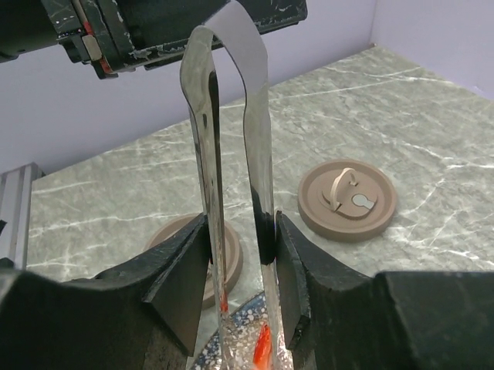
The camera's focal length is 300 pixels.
With the picture turned half a revolution, where would the gripper lie relative to the beige round lid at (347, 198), right or left?
Right.
Should the operator aim the camera further right or left to push the beige round lid out of the frame sooner?
Left.
